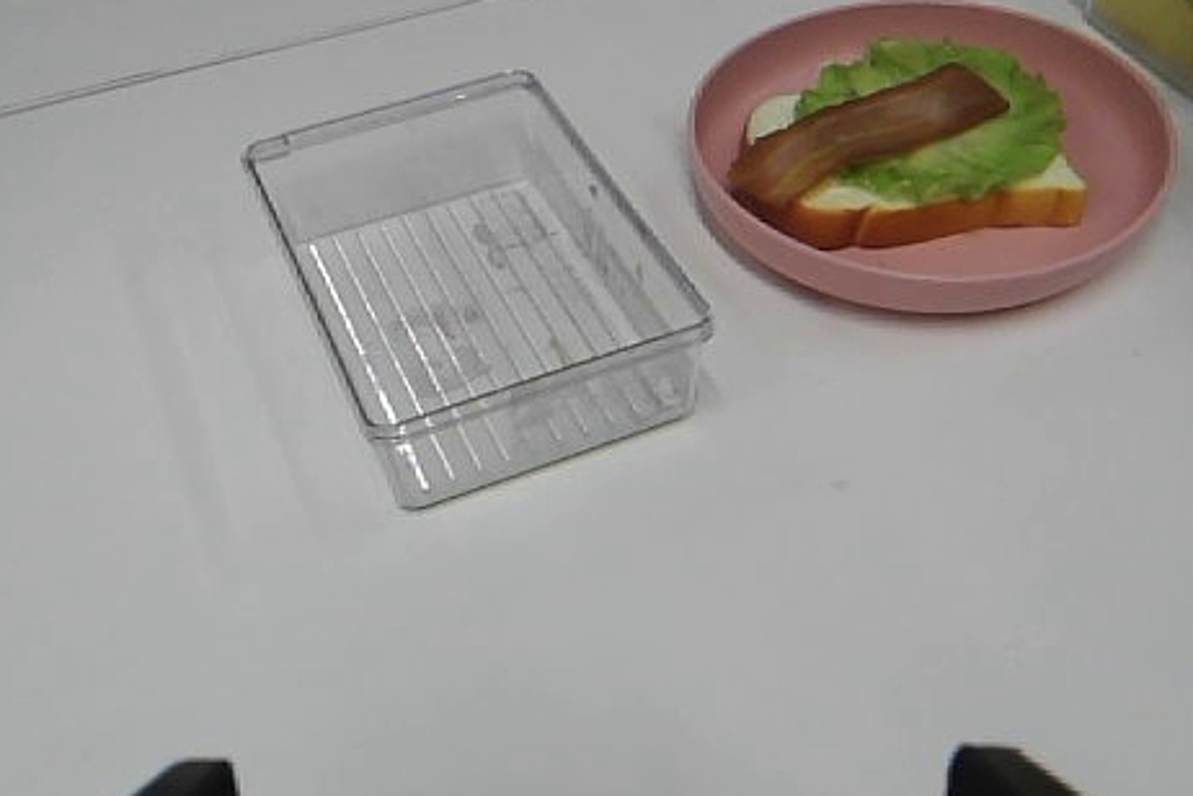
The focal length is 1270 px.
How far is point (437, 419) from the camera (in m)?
0.436
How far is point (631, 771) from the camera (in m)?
0.398
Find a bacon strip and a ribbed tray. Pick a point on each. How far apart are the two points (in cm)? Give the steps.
Bacon strip: pixel (871, 122), depth ~ 55.8 cm
Ribbed tray: pixel (543, 419), depth ~ 46.5 cm
Offset across the image ~ 19.5 cm
Depth offset = 55.8 - 46.5 = 9.3 cm
Total distance = sqrt(offset across the image**2 + depth offset**2) = sqrt(19.5**2 + 9.3**2) = 21.6 cm
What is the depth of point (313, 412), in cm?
50.7
